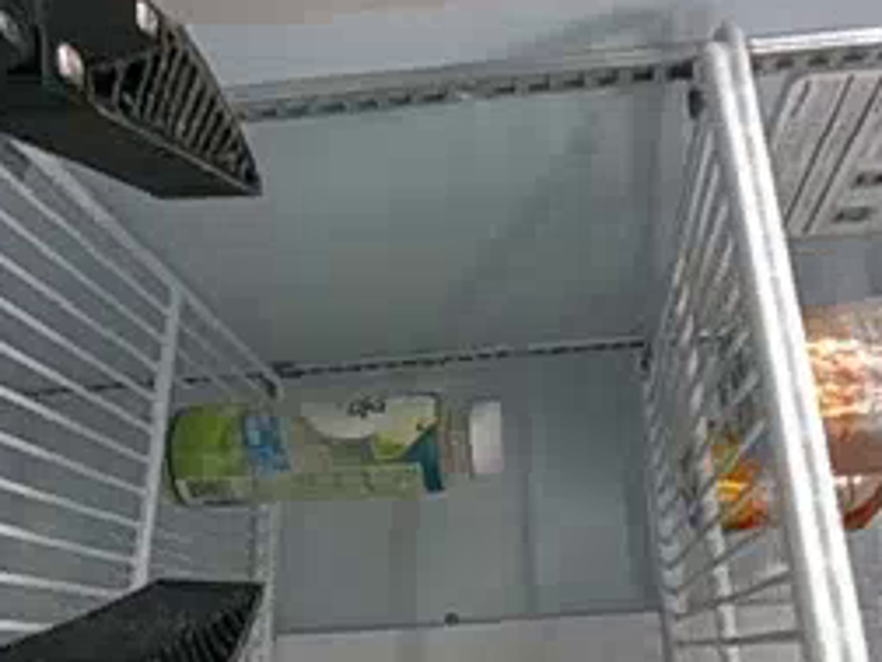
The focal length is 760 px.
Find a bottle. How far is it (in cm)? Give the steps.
Position in the image: (383, 446)
Edges: (169, 458), (497, 440)
Apparent span = sqrt((497 - 169)^2 + (458 - 440)^2) = 328 px
Real span ≈ 17.0 cm
Distance = focal length * real span / apparent span = 760 * 17.0 / 328 = 39.4 cm
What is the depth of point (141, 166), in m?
0.155
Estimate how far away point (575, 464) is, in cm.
57.1
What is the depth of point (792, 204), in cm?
40.5
